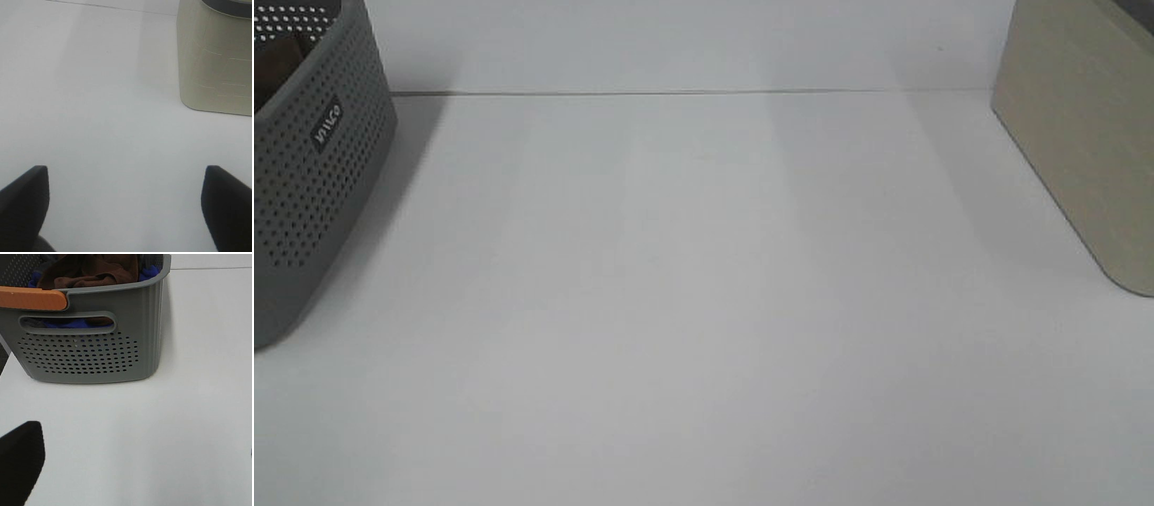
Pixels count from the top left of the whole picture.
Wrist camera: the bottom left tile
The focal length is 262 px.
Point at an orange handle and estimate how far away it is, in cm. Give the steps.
Location: (21, 297)
Endpoints: (22, 308), (24, 287)
Size in pixels = sqrt((24 - 22)**2 + (308 - 287)**2) = 21 px
Actual size ~ 2.5 cm
Depth = focal length * actual size / size in pixels = 262 * 2.5 / 21 = 31.2 cm
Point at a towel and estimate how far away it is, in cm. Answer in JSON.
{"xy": [88, 272], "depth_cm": 46.4}
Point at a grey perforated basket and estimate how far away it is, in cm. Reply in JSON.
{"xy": [94, 355], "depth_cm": 39.3}
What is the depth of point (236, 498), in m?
0.333
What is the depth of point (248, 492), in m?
0.337
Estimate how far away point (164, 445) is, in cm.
38.0
